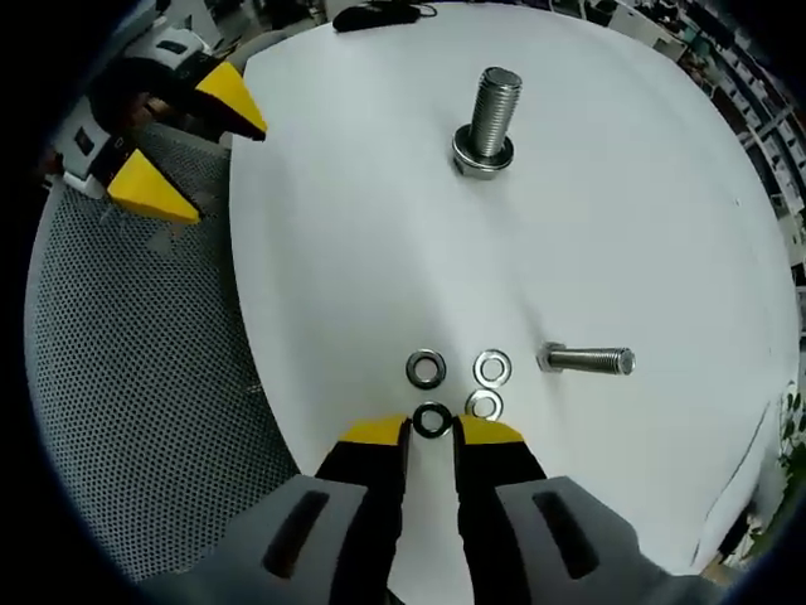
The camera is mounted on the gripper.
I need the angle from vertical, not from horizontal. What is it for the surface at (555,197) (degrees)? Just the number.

90

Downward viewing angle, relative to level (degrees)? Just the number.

79

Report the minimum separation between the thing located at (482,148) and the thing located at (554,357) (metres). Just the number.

0.094

